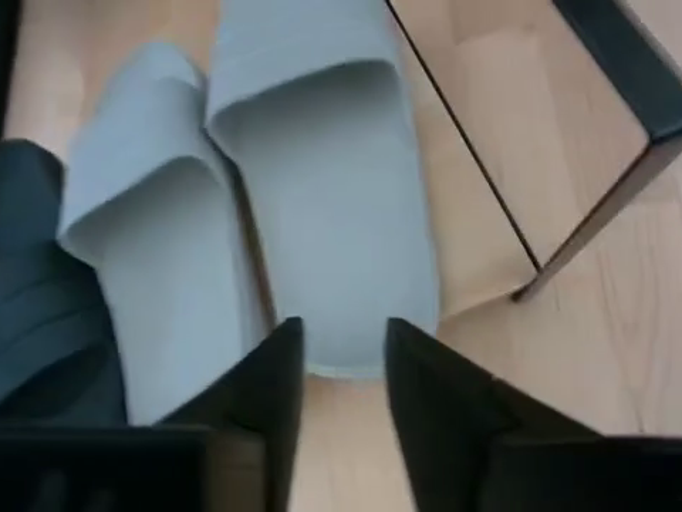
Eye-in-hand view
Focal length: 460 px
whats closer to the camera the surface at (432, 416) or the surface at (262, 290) The surface at (432, 416)
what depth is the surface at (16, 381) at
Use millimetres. 228 millimetres
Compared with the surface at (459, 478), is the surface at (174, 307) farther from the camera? Yes
